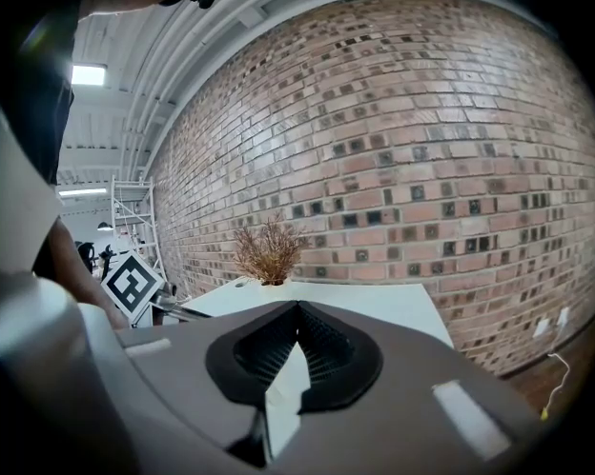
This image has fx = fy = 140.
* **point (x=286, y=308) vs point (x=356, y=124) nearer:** point (x=286, y=308)
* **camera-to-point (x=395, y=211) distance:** 38.4 centimeters
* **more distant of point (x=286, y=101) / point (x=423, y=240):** point (x=286, y=101)
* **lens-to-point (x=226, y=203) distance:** 72.7 centimeters
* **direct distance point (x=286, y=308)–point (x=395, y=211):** 43.8 centimeters
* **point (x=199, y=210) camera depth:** 88.2 centimeters
